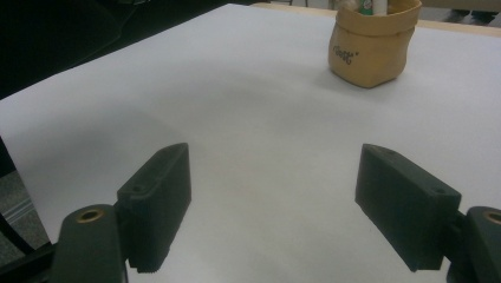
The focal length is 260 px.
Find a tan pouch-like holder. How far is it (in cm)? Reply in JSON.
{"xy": [371, 38], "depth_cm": 24.5}
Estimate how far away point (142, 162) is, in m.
0.241
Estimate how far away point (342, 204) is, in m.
0.183
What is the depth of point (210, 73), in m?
0.355
